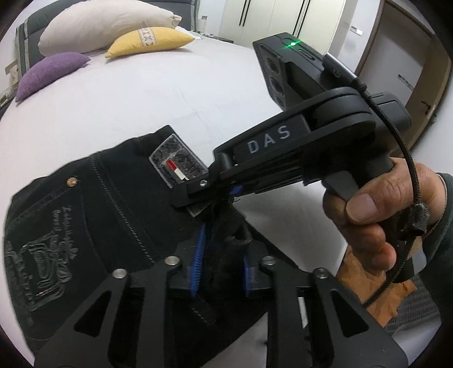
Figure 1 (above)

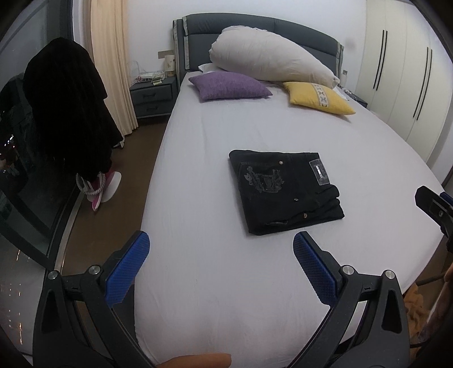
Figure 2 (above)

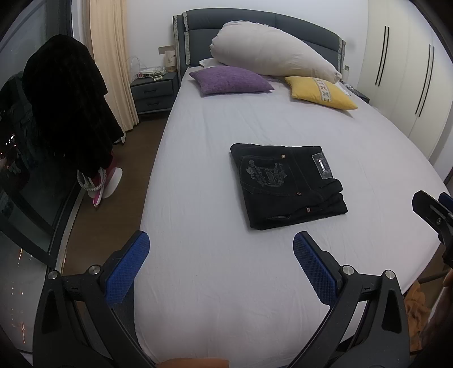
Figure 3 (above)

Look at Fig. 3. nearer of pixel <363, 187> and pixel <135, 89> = pixel <363, 187>
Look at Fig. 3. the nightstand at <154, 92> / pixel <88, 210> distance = 121.5 cm
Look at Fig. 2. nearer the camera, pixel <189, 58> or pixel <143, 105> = pixel <189, 58>
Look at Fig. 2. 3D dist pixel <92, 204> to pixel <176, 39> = 162.2 cm
